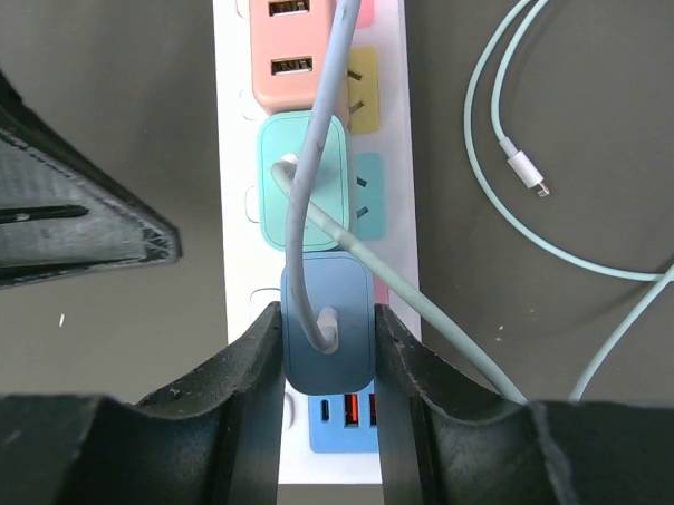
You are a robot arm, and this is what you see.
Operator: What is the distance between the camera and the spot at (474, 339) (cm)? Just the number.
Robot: 20
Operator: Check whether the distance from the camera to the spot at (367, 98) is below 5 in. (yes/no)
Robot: No
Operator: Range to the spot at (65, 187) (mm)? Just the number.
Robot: 154
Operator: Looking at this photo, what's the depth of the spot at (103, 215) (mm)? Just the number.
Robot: 161
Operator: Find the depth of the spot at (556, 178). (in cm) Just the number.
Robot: 19
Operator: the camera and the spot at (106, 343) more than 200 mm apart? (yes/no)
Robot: Yes
